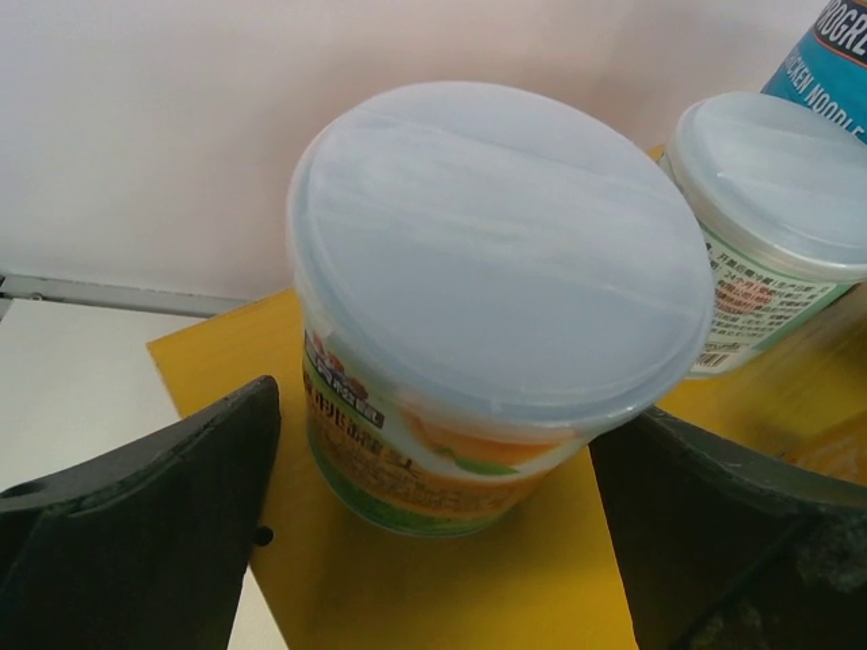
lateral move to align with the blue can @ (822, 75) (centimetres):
right by 13.2
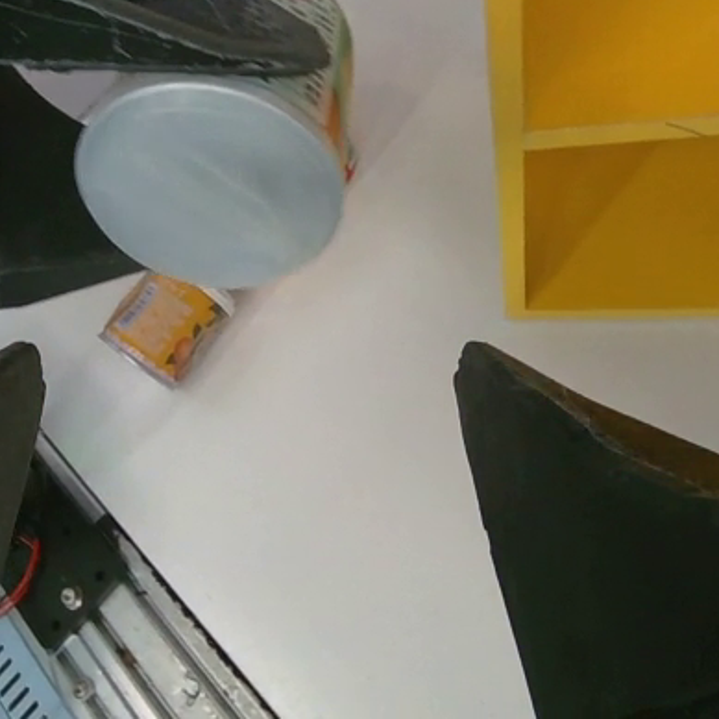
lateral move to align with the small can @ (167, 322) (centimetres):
left by 5.6
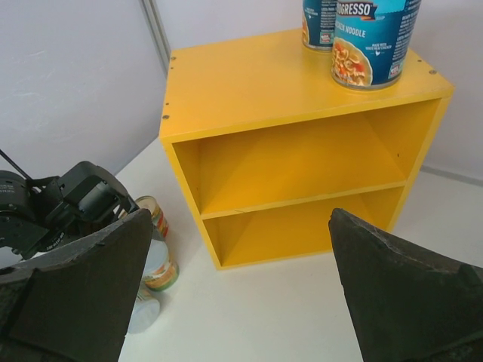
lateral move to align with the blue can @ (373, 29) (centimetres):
right by 13.6
